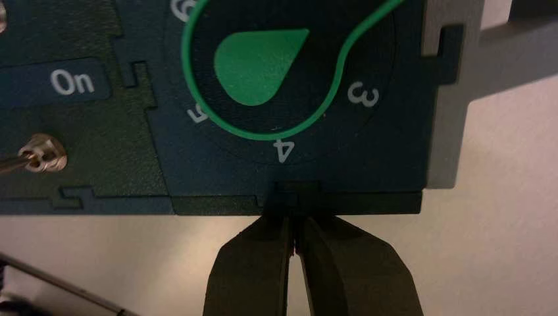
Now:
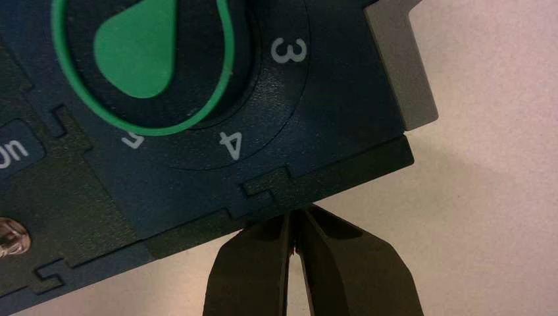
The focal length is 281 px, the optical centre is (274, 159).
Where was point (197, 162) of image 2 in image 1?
moved
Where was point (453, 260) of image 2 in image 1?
[532, 128]
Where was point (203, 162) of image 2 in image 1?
moved
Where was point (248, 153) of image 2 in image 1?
moved
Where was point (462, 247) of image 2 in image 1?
[548, 110]
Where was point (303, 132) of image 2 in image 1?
moved
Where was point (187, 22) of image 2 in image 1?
moved
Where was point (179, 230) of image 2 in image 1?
moved
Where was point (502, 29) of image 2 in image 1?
out of view
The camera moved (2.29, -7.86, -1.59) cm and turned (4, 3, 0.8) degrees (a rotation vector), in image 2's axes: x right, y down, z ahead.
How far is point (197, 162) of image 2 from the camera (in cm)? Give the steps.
Same point in image 1: it moved, so can't triangulate
Depth by eye ≈ 9.6 cm
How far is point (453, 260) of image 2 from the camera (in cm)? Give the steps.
Same point in image 1: (532, 128)
Lens distortion: small
Without the rotation = (532, 128) rotated by (-4, -3, -0.8) degrees = (505, 145)
Parallax in y = 145 - 260 = -115 px
Pixels from centre = 145 - 159 = -14 px
Depth = (focal length × move down - pixels from centre × move ahead) / parallax = (281 × (-7.86) - (-14) × (-1.59)) / (-115) = (-2208.66 - 22.26) / (-115) = -2230.92 / (-115) = 19.4 cm
